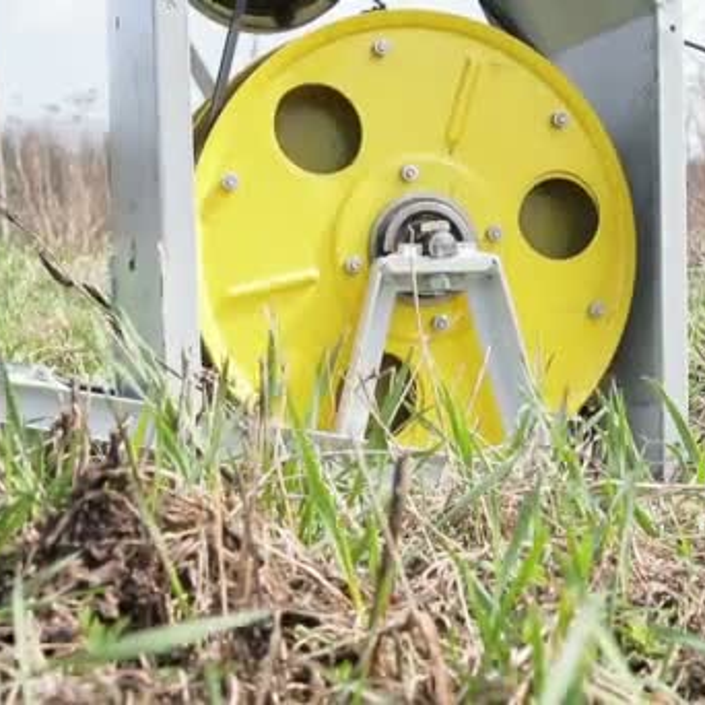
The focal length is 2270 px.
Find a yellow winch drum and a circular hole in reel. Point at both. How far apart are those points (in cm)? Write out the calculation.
Yellow winch drum: at (374, 188), depth ≈ 201.1 cm
Circular hole in reel: at (318, 128), depth ≈ 201.6 cm
Gap in the image plane ≈ 7.3 cm
Depth gap = 201.6 − 201.1 = 0.5 cm
Distance = √(gap in the image plane² + depth gap²) = √(7.3² + 0.5²) = 7.3 cm
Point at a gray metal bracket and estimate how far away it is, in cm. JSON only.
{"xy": [438, 281], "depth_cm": 198.4}
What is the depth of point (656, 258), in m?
2.094
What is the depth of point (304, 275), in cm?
198.7
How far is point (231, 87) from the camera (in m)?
2.028
